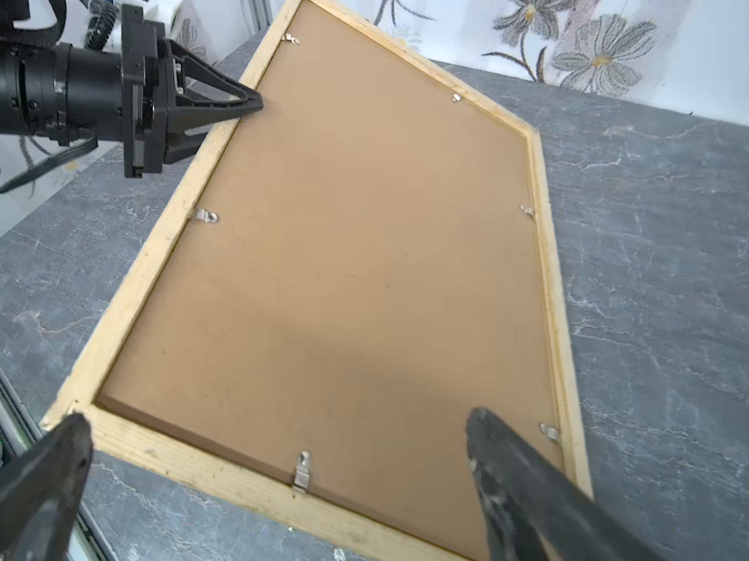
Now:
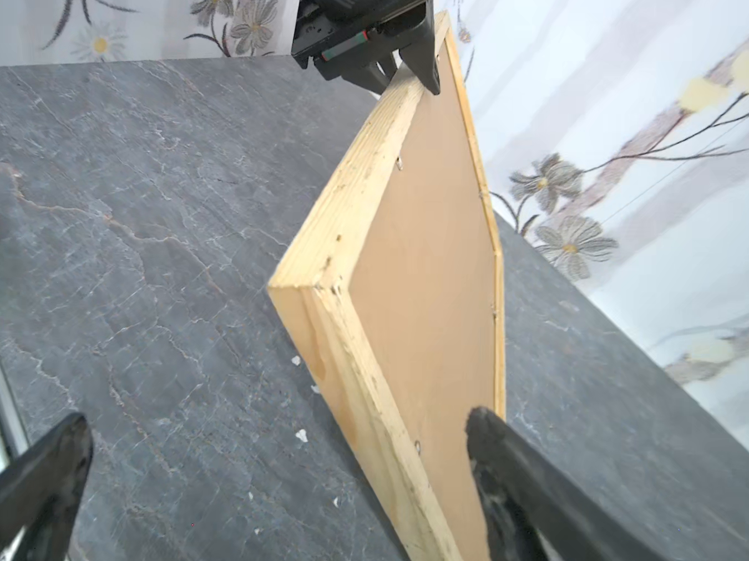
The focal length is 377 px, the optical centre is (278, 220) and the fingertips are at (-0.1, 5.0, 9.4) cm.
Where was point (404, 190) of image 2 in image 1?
[233, 234]
